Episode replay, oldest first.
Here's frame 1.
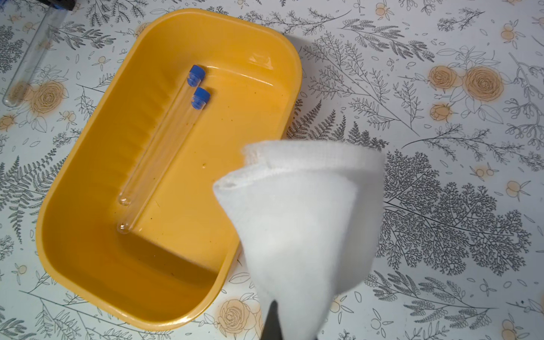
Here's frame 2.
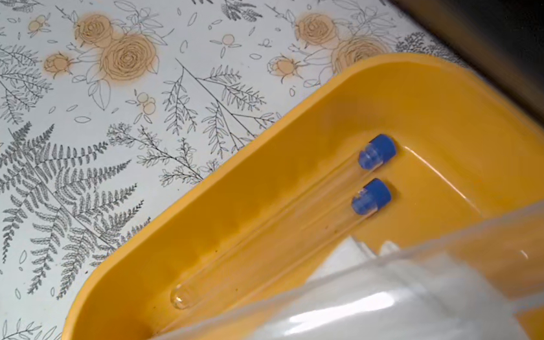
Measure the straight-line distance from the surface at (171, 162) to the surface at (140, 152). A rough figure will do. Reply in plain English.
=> Around 19mm.
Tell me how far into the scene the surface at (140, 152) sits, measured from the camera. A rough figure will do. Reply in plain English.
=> About 250mm.
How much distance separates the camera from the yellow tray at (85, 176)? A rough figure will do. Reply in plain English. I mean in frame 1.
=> Estimated at 233mm.
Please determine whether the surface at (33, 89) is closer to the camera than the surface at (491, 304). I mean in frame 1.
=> no
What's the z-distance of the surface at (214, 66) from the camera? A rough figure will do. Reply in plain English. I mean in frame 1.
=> Roughly 298mm from the viewpoint.
